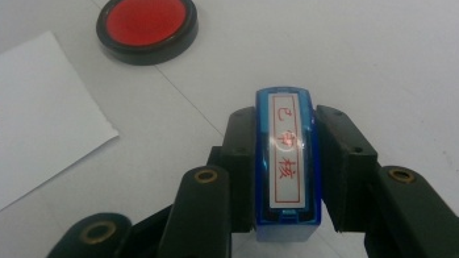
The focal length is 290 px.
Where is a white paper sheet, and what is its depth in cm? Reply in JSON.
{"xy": [50, 125], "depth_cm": 16.9}
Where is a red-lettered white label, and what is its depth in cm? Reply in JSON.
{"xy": [286, 173], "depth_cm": 8.3}
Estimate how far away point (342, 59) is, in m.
0.197
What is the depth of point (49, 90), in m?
0.182
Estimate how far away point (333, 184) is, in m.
0.080
